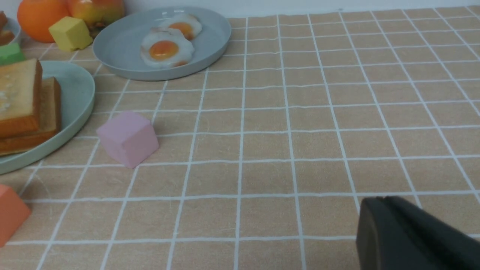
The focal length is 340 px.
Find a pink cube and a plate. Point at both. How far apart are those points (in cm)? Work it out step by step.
Pink cube: pixel (129, 141), depth ≈ 29.9 cm
Plate: pixel (117, 41), depth ≈ 48.8 cm
Gap across the image ≈ 16.4 cm
Depth gap = 48.8 - 29.9 = 18.9 cm
Distance = sqrt(gap across the image^2 + depth gap^2) = sqrt(16.4^2 + 18.9^2) = 25.0 cm
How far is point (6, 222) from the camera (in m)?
0.26
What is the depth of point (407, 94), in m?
0.37
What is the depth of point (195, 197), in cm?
28.6
